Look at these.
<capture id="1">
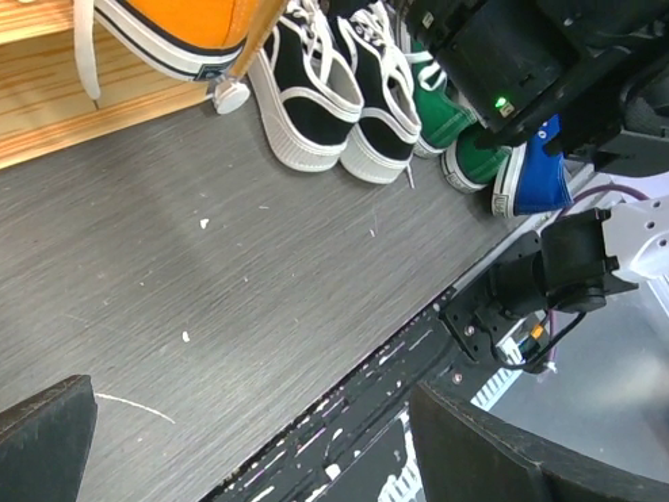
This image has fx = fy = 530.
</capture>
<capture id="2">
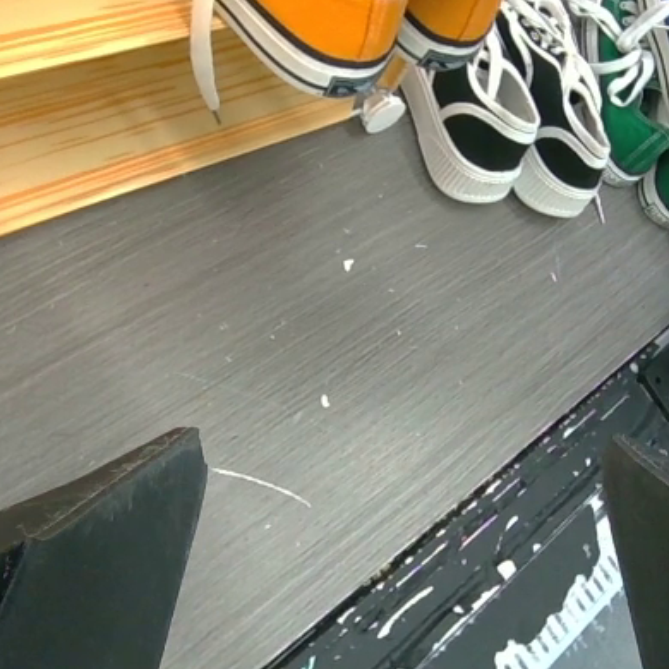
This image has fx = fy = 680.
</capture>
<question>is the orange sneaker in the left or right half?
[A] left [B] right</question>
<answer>[B]</answer>
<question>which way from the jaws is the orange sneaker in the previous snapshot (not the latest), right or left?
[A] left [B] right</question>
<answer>[A]</answer>
